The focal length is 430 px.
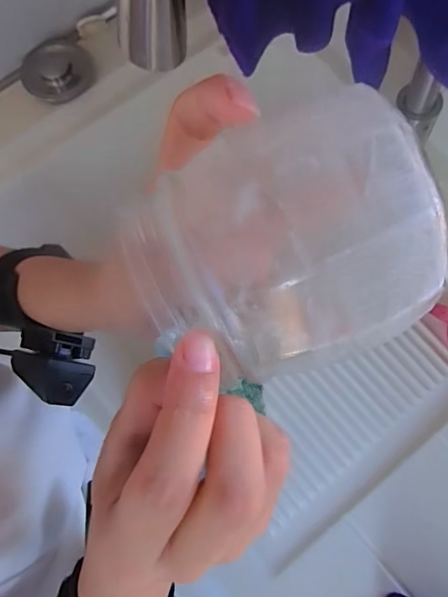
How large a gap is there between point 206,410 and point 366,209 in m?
0.07

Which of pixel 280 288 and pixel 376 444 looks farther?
pixel 376 444

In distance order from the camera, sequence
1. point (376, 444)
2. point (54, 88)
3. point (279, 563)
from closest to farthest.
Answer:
1. point (279, 563)
2. point (376, 444)
3. point (54, 88)

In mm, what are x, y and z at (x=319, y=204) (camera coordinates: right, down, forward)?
(25, -23, 113)

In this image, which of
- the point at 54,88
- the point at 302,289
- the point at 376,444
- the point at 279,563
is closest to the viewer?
the point at 302,289

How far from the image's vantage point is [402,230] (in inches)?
4.41

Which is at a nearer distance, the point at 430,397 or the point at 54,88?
the point at 430,397

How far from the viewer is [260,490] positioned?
4.60 inches

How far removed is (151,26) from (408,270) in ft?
1.02

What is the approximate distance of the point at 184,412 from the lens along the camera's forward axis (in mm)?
113

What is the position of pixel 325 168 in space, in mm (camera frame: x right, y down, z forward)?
(27, -32, 114)

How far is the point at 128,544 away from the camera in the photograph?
0.12 metres

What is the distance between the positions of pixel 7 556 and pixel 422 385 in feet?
1.35

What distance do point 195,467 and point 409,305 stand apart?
0.251 ft

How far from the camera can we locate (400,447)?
1.419 feet

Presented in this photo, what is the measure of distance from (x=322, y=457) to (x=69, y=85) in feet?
1.76

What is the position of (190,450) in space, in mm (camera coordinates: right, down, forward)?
(-9, 41, 112)

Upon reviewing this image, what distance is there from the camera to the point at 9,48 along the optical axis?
22.03 inches

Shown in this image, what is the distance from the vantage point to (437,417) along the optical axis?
43.8 centimetres

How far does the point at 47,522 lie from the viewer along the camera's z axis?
289 millimetres

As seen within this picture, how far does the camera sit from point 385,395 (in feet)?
1.51

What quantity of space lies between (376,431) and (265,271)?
394 millimetres

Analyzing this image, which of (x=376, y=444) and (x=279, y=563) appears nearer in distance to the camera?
(x=279, y=563)
